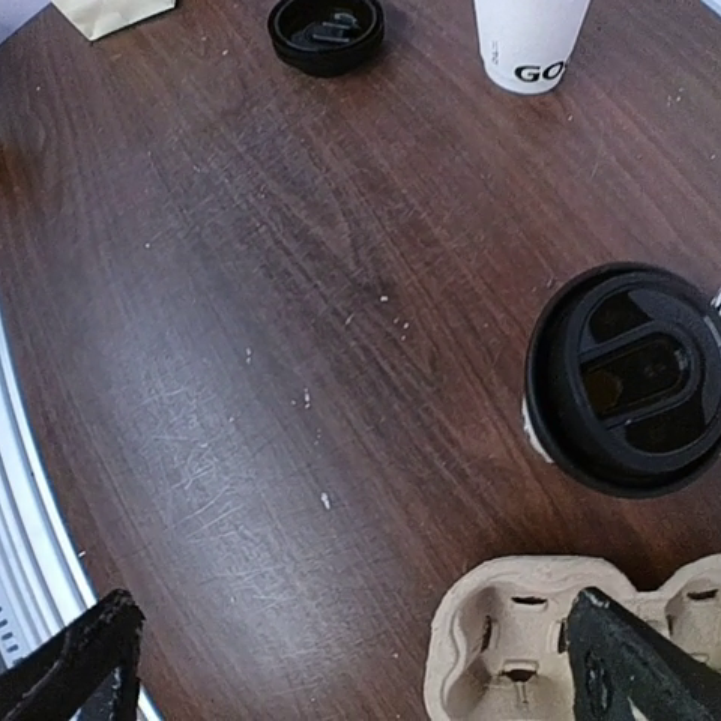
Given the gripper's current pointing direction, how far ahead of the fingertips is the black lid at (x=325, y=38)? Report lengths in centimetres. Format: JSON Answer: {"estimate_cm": 35.5}
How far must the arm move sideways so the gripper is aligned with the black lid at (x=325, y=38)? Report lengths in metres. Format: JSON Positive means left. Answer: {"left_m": 0.020}
